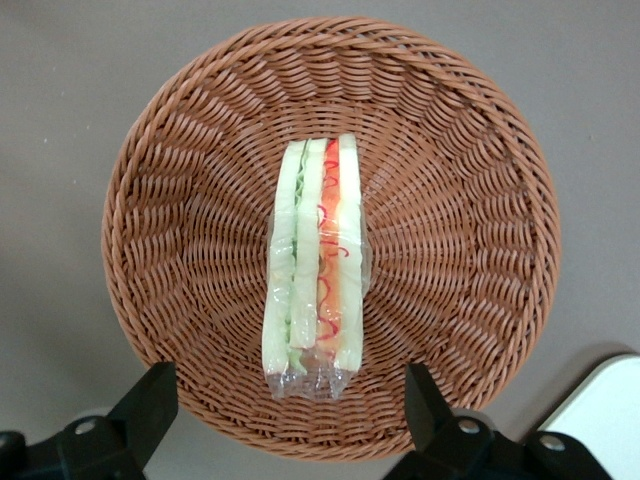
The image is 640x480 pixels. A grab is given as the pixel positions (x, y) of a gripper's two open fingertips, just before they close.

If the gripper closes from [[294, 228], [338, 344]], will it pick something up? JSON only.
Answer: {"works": false, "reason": "finger_hits_object"}

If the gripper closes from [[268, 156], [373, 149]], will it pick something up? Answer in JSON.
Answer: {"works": false, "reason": "off_balance"}

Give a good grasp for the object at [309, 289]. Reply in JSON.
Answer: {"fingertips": [[253, 288], [381, 287]]}

